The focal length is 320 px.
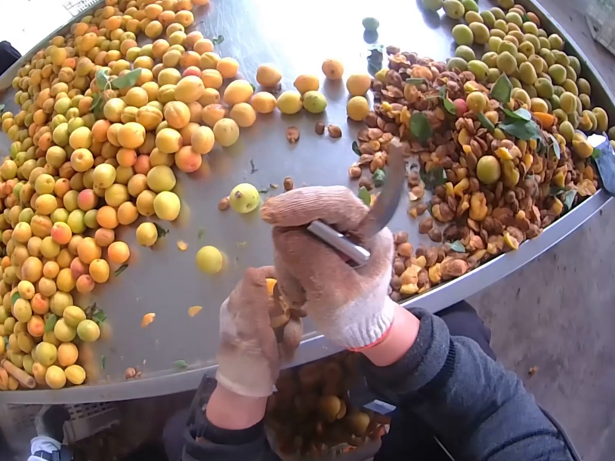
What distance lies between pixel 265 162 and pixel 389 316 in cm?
33.0

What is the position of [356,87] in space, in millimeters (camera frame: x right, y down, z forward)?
(89, -235, 493)

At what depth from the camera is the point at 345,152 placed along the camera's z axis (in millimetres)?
476

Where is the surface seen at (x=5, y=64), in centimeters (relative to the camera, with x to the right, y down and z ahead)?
(-117.9, -68.8, 70.4)

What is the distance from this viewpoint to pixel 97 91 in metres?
0.492

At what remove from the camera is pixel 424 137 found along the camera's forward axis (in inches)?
17.96

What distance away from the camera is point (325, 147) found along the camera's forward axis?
0.482 m

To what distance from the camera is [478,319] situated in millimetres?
366

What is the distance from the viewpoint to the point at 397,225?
44.0 cm

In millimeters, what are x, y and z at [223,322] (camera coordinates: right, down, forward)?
(-75, 84, 275)

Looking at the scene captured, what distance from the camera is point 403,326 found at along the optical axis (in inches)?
9.07

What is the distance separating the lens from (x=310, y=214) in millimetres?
169

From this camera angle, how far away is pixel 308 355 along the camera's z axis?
34.6 centimetres
